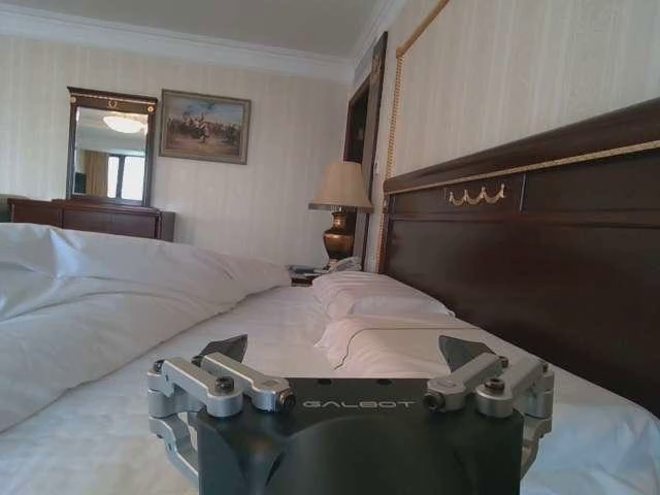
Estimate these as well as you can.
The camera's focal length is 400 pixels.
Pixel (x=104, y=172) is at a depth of three hundred sixty centimetres.
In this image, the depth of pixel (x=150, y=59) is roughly three hundred sixty centimetres.
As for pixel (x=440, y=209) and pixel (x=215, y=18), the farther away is pixel (x=215, y=18).
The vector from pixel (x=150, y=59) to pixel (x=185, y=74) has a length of thirty-three centimetres.
